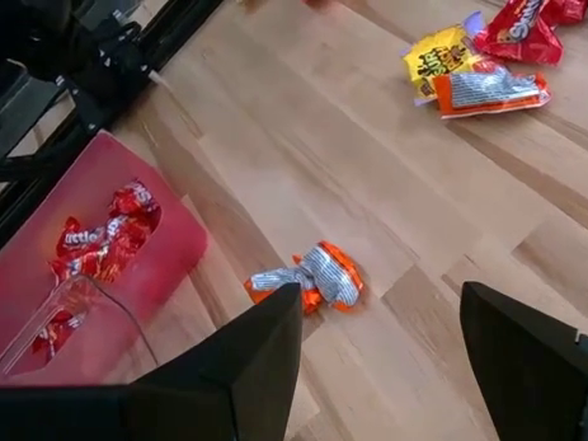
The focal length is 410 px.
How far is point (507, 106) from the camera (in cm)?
30.3
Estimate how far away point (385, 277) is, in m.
0.318
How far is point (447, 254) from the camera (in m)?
0.303
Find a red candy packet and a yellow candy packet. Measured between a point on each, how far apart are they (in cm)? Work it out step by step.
Red candy packet: pixel (516, 38), depth ≈ 31.6 cm
Yellow candy packet: pixel (443, 55), depth ≈ 35.0 cm
Offset across the image ≈ 4.8 cm
Depth offset = 35.0 - 31.6 = 3.4 cm
Straight-line distance = sqrt(offset across the image^2 + depth offset^2) = sqrt(4.8^2 + 3.4^2) = 5.9 cm
